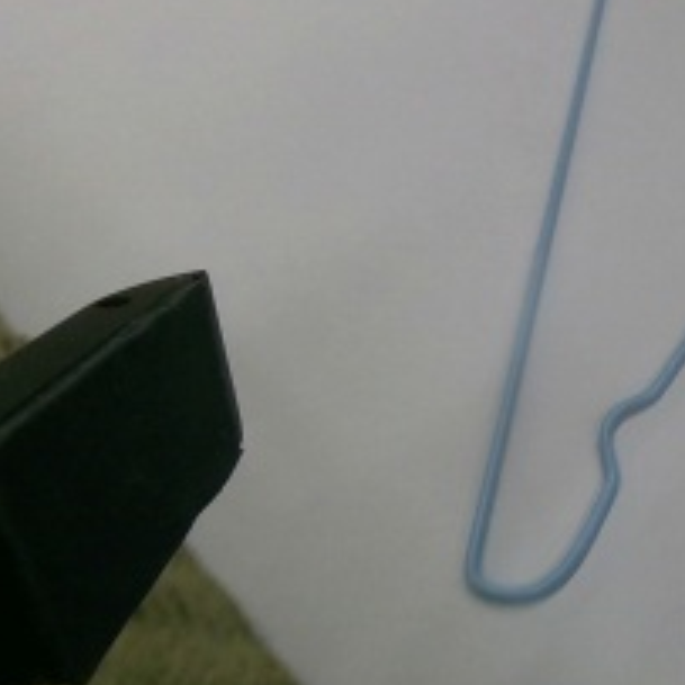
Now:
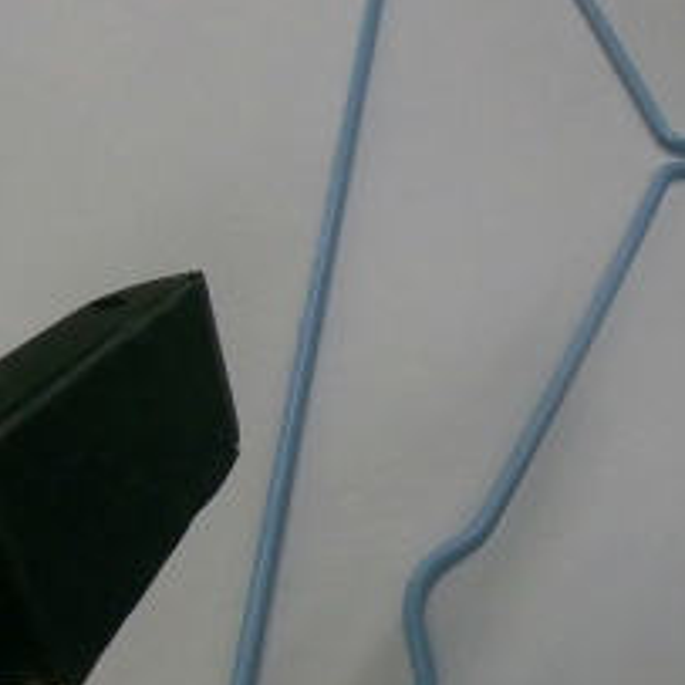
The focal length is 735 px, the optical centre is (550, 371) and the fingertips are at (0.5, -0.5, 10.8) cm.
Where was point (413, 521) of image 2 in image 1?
[607, 382]
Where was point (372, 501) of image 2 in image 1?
[581, 366]
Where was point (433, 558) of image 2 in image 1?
[621, 405]
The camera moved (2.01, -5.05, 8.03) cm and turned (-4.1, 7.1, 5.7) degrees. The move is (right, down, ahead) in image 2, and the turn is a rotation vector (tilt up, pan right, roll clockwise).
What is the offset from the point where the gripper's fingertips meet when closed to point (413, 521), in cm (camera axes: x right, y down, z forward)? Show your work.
In image 1: (607, 382)
Lens distortion: small
Without the rotation = (607, 382) rotated by (4.1, -7.1, -5.7) degrees = (514, 328)
Parallax in y = 328 − 521 = -193 px
Pixels from centre = 328 − 371 = -43 px
Depth = (focal length × move down − pixels from centre × move ahead) ÷ parallax = (735 × (-5.05) − (-43) × 8.03) ÷ (-193) = (-3711.75 − (-345.29)) ÷ (-193) = -3366.46 ÷ (-193) = 17.4 cm
Right of the camera = (x − centre x) × depth ÷ focal length = (413 − 550) × 17.4 ÷ 735 = -3.2 cm
Down from the camera = (y − centre y) × depth ÷ focal length = (521 − 371) × 17.4 ÷ 735 = 3.6 cm
From the fingertips = (right, down, depth) − fingertips = (-3.2, 3.6, 17.4) − (0.5, -0.5, 10.8) = (-3.7, 4.1, 6.6) cm
Between the fingers? no
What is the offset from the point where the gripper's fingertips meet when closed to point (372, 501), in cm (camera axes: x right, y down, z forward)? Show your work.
In image 1: (581, 366)
Lens distortion: small
Without the rotation = (581, 366) rotated by (4.1, -7.1, -5.7) degrees = (487, 315)
Parallax in y = 315 − 501 = -186 px
Pixels from centre = 315 − 371 = -56 px
Depth = (focal length × move down − pixels from centre × move ahead) ÷ parallax = (735 × (-5.05) − (-56) × 8.03) ÷ (-186) = (-3711.75 − (-449.68)) ÷ (-186) = -3262.07 ÷ (-186) = 17.5 cm
Right of the camera = (x − centre x) × depth ÷ focal length = (372 − 550) × 17.5 ÷ 735 = -4.2 cm
Down from the camera = (y − centre y) × depth ÷ focal length = (501 − 371) × 17.5 ÷ 735 = 3.1 cm
From the fingertips = (right, down, depth) − fingertips = (-4.2, 3.1, 17.5) − (0.5, -0.5, 10.8) = (-4.7, 3.6, 6.7) cm
Between the fingers? no
